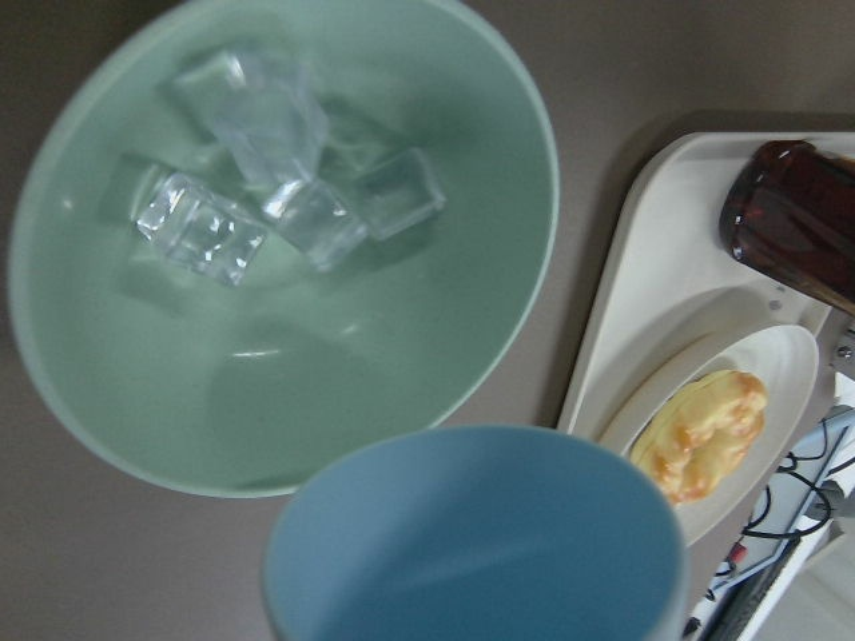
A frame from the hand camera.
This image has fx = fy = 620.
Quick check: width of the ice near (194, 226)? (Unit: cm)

approximately 3.2 cm

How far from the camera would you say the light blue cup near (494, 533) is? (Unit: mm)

approximately 159 mm

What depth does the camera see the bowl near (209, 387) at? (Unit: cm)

approximately 19.3 cm

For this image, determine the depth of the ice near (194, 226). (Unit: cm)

approximately 17.6 cm

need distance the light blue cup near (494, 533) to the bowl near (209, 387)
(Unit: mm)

approximately 98 mm

